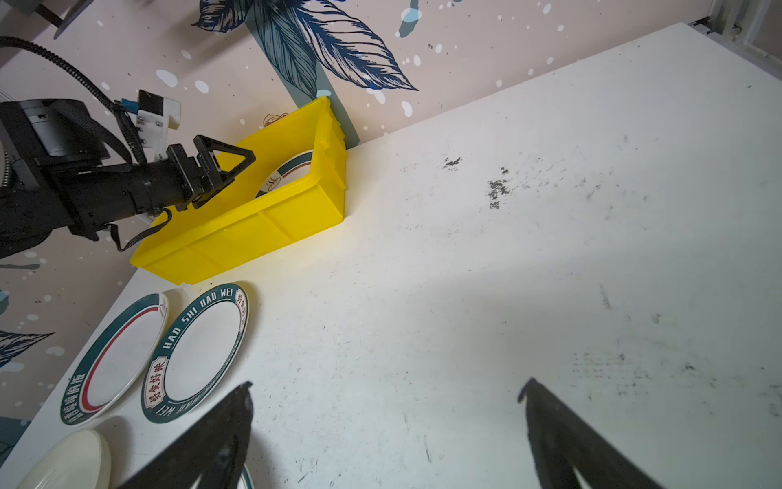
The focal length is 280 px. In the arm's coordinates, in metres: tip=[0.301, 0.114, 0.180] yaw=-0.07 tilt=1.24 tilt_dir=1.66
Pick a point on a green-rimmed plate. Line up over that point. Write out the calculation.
Green-rimmed plate: pixel (196, 349)
Spot straight below the gripper: (478, 454)
Offset right in the image ≈ -0.376 m
Offset up in the image ≈ 0.134 m
Image right, in the arm's axes = (cos(yaw), sin(yaw)) = (cos(-0.07), sin(-0.07)) = (0.998, -0.070)
Image up, in the arm's axes = (-sin(yaw), cos(yaw)) = (0.070, 0.998)
Move = offset right × image right + offset up × image up = -0.376 × (0.998, -0.070) + 0.134 × (0.070, 0.998) = (-0.366, 0.160) m
Target = tip + move = (0.301, 0.114) + (-0.366, 0.160) = (-0.065, 0.274) m
Length of the move = √((-0.366)² + 0.160²) = 0.399 m
Lined up before the move (within 0.02 m)? 0.399 ≥ 0.02, so no
